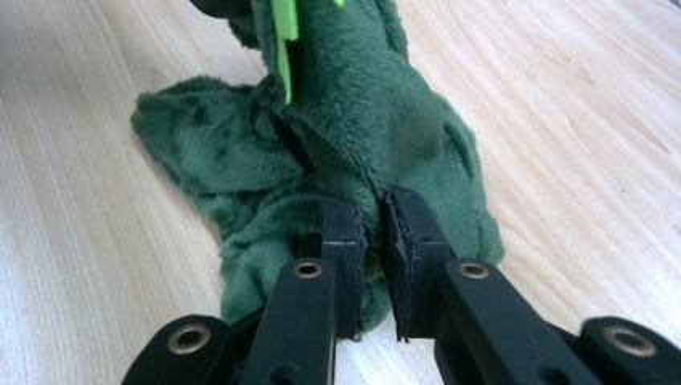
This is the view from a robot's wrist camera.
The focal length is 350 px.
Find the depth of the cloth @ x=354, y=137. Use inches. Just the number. 3.5
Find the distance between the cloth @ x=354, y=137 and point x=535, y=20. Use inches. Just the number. 11.7
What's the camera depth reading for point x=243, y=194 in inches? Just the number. 6.3
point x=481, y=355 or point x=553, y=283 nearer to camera point x=481, y=355
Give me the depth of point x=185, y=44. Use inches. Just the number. 8.7
